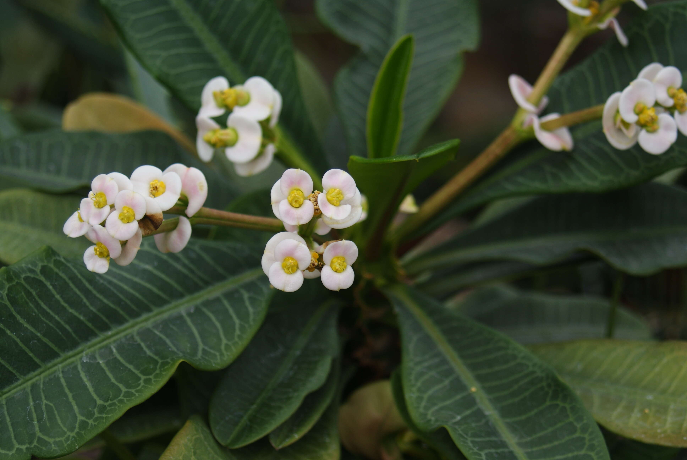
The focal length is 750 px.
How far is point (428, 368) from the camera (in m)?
0.195
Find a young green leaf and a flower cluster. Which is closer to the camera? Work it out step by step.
Young green leaf: at (389, 99), depth: about 20.2 cm
Flower cluster: at (135, 212), depth: about 15.5 cm
Comparison: 15.5 < 20.2
Closer to the camera: flower cluster
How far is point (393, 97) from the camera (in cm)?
20.1
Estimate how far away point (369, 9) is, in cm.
25.1
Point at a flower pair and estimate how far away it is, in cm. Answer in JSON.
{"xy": [239, 123], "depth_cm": 19.3}
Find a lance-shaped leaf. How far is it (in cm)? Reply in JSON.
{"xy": [277, 368], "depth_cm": 19.8}
